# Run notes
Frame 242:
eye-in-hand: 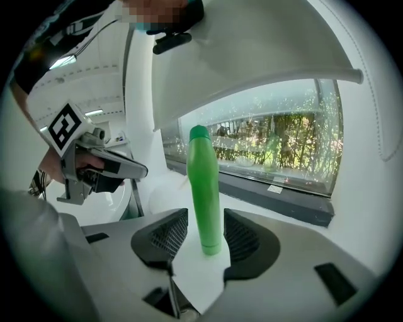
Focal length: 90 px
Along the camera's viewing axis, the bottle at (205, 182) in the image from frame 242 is 3.9 inches out.
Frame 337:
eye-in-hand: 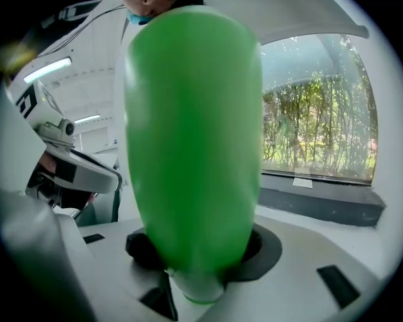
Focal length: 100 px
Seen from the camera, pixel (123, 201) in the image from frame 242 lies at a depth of 7.8 inches.
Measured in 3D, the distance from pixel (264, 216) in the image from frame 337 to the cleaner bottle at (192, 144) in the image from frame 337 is 7.6 inches.
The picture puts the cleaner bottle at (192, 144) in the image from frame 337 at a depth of 1.6 inches.
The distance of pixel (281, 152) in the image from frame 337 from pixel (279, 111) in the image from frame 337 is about 4.2 inches.
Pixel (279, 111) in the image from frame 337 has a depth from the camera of 7.6 inches.
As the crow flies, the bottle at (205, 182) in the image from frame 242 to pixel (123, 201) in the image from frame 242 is 9.8 inches.
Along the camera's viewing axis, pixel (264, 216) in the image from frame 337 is 5.7 inches out.
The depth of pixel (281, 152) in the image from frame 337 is 8.4 inches.
